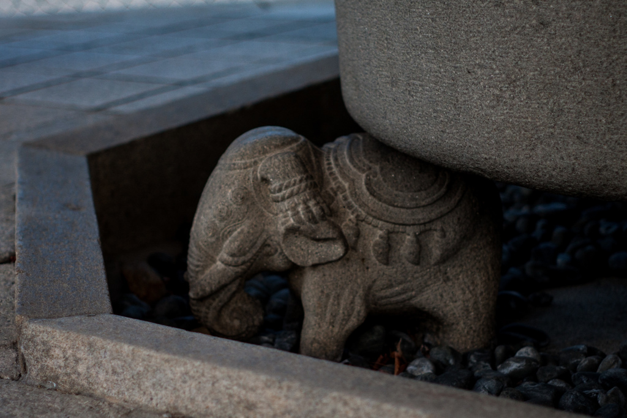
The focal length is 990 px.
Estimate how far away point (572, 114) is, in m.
0.94
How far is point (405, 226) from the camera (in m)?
1.15
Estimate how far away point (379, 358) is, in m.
1.23
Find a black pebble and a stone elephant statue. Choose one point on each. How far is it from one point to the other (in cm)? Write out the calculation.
Black pebble: pixel (540, 393), depth: about 107.7 cm
Stone elephant statue: pixel (345, 239), depth: about 114.7 cm
Difference in the image plane: about 26.8 cm
Depth difference = 114.7 - 107.7 = 7.0 cm
Total distance = sqrt(difference in the image plane^2 + depth difference^2) = sqrt(26.8^2 + 7.0^2) = 27.7 cm
